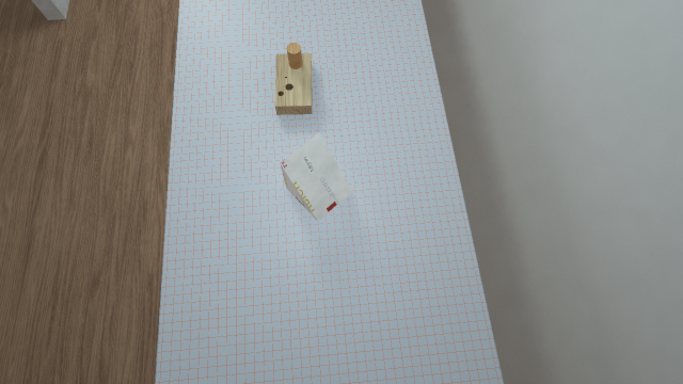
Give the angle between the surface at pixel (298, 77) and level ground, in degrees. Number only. 0
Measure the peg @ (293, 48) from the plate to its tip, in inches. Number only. 2
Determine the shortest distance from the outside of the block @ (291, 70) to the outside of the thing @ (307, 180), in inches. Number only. 4
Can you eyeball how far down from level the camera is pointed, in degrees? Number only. 68
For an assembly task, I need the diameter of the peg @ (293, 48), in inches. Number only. 1
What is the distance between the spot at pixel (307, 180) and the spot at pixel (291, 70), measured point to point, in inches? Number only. 11
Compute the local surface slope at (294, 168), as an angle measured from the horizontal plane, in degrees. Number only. 50
